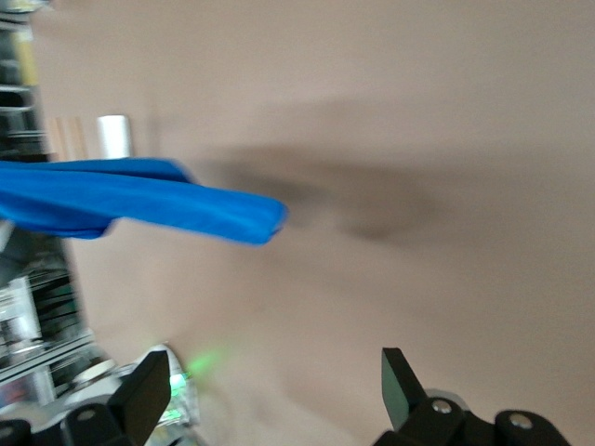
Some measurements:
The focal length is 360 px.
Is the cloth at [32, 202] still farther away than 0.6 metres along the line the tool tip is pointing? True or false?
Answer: false
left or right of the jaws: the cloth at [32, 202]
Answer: left
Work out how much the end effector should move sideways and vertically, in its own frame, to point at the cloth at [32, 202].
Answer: left by 0.309 metres, then up by 0.055 metres
